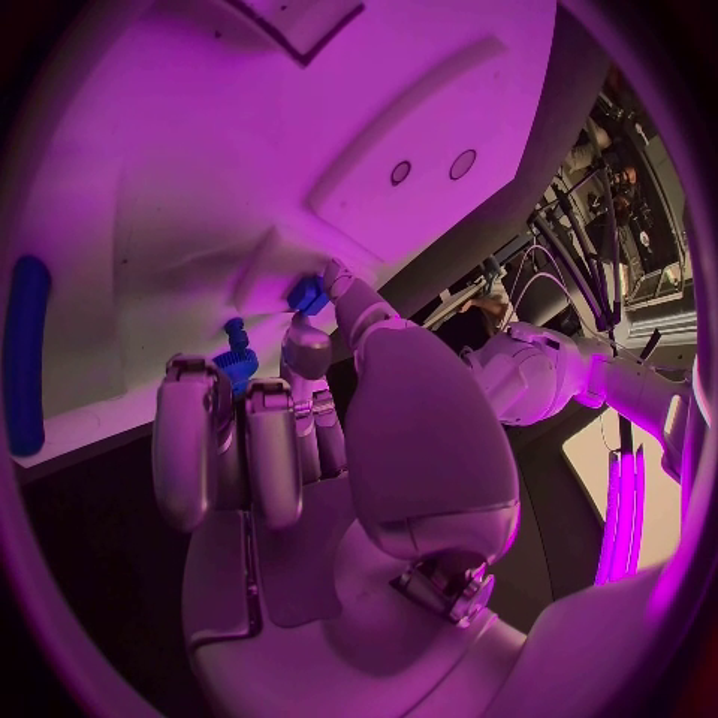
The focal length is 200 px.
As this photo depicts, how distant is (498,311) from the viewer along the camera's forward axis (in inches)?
53.55

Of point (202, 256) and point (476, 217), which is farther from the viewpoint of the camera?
point (476, 217)

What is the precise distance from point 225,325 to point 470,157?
0.184 metres

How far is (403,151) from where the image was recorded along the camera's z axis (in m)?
0.072

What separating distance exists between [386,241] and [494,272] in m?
1.200

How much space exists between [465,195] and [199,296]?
0.198 metres

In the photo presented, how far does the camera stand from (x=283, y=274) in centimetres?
10.7

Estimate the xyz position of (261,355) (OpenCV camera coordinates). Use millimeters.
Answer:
(-99, -2, 201)

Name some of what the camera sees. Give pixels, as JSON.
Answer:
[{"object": "long blue bar", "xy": [24, 355]}]

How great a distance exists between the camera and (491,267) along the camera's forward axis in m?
0.973

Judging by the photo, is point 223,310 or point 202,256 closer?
point 202,256

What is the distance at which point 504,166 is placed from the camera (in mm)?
114

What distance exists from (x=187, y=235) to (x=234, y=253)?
25 mm

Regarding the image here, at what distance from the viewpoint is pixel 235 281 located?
97 millimetres

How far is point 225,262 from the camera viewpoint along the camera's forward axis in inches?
3.23

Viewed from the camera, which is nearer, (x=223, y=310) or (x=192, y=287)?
(x=192, y=287)

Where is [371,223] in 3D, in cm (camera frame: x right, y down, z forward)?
(1.0, -6.4, 10.9)

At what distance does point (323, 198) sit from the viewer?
7.9cm
